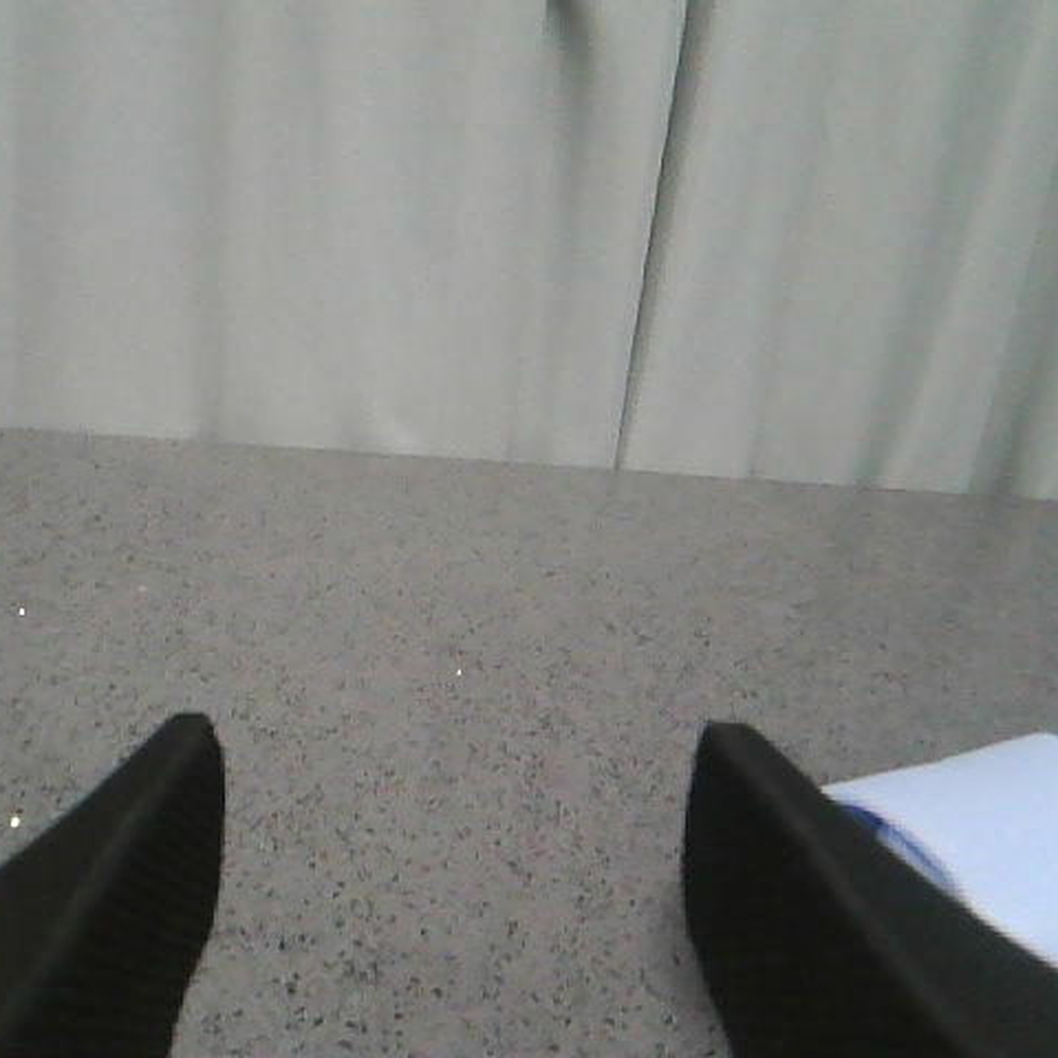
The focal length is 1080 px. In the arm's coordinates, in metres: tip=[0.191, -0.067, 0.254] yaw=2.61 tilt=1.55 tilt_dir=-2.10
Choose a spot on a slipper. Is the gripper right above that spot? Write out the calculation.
Slipper: pixel (1017, 847)
Where the gripper would land: below the image
Offset right in the image ~ 0.158 m
Offset up in the image ~ 0.129 m
Image right, in the arm's axes = (cos(yaw), sin(yaw)) = (cos(2.61), sin(2.61)) = (-0.862, 0.507)
Image up, in the arm's axes = (-sin(yaw), cos(yaw)) = (-0.507, -0.862)
Move = offset right * image right + offset up * image up = 0.158 * (-0.862, 0.507) + 0.129 * (-0.507, -0.862) = (-0.202, -0.031) m
New position = tip + move = (0.191, -0.067) + (-0.202, -0.031) = (-0.011, -0.098) m
Distance to move = sqrt((-0.202)**2 + (-0.031)**2) = 0.204 m
Lined up (within 0.02 m)? 0.204 >= 0.02, so no
